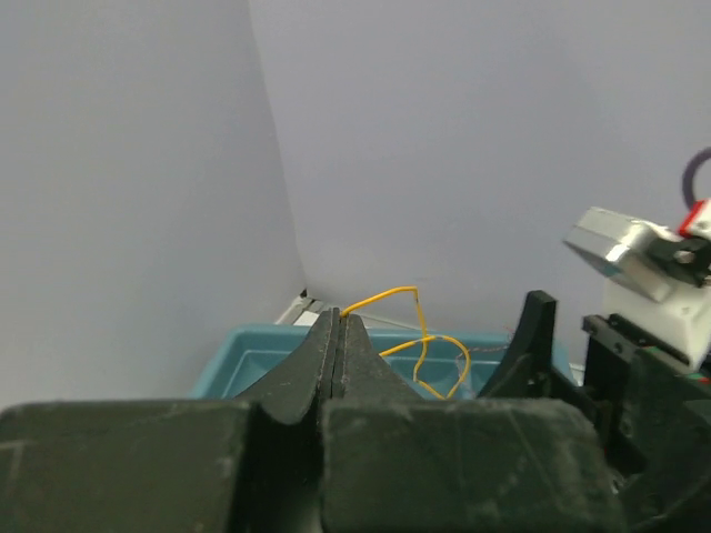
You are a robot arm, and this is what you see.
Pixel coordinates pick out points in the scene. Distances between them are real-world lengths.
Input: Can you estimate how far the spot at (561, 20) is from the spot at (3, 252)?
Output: 64.4 cm
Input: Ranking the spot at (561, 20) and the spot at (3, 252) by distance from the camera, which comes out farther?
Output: Farther: the spot at (561, 20)
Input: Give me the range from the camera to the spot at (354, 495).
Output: About 3.1 cm from the camera.
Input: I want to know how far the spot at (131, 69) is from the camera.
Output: Around 49.4 cm.
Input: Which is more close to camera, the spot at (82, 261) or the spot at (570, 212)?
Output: The closer one is the spot at (82, 261).
